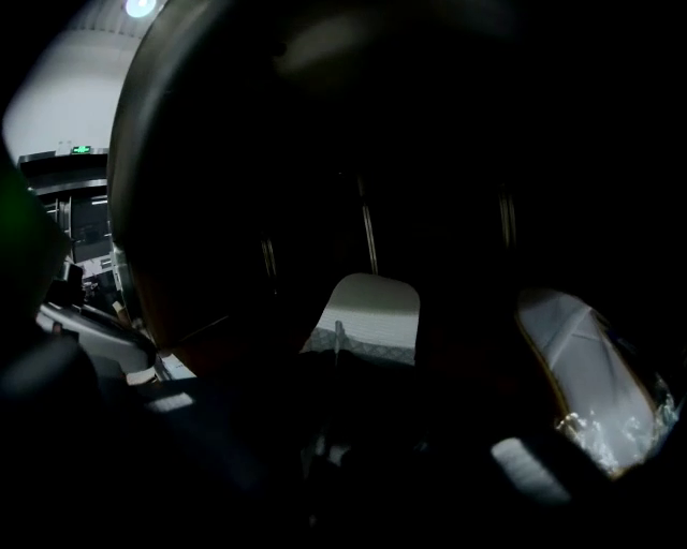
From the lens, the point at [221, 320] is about thirty-five centimetres away.
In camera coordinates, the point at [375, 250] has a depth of forty-two centimetres.
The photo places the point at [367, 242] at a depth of forty-two centimetres.
